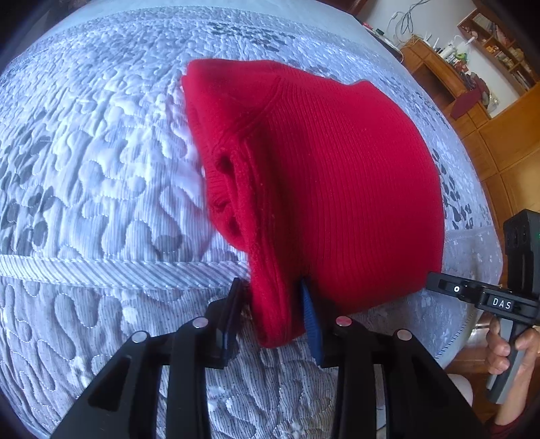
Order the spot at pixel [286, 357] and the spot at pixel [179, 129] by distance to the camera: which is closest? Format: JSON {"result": "spot at pixel [286, 357]"}
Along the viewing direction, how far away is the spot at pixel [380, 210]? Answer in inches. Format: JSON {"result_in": 5.1}
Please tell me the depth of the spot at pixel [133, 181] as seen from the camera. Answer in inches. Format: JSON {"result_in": 4.5}
